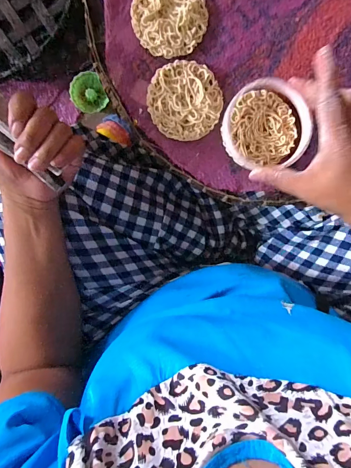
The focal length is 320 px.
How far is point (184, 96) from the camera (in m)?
0.322
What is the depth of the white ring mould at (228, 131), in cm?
32.0
